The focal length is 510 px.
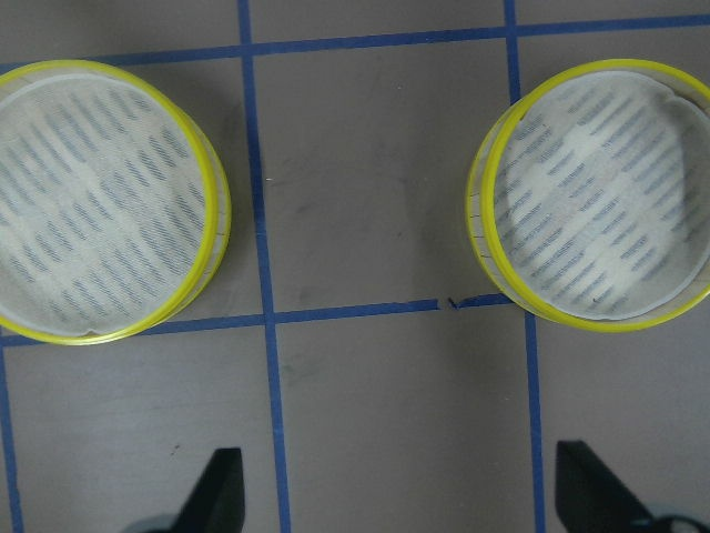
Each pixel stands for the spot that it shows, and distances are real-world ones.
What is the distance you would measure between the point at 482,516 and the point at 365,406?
0.501 ft

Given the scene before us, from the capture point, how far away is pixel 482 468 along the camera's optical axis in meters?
0.479

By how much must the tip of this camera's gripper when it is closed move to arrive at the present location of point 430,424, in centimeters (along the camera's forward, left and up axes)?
(31.5, -5.3, -9.0)

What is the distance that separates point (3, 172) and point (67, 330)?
0.142m

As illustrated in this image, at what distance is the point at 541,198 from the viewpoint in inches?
17.52

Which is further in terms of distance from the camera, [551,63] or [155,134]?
[551,63]

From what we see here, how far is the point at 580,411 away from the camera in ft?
1.573

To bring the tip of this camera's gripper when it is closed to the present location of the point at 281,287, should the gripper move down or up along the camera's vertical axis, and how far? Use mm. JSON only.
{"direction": "up", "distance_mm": 38}

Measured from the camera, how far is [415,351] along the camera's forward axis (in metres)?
0.471

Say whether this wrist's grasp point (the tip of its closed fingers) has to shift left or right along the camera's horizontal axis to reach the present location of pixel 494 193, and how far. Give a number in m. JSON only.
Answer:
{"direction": "right", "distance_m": 0.103}

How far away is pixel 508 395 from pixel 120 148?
1.331 ft

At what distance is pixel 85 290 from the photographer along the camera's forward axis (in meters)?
0.432

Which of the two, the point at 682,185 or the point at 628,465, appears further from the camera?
the point at 628,465

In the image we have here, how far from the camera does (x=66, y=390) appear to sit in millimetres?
462

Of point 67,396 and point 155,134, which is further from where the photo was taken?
point 67,396

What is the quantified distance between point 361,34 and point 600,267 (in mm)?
294

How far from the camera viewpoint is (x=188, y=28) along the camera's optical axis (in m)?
0.448

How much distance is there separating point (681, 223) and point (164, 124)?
1.483 feet

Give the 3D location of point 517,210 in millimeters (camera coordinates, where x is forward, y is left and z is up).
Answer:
(443, -135, 46)

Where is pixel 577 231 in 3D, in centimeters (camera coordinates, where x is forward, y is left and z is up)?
(44.8, -18.8, 2.8)

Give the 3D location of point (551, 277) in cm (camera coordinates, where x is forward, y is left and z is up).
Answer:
(44.7, -16.6, -1.2)

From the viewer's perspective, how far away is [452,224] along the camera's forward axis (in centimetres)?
46.8

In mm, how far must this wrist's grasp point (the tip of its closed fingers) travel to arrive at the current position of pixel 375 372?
314

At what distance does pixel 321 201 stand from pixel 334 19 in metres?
0.160

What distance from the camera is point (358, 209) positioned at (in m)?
0.462
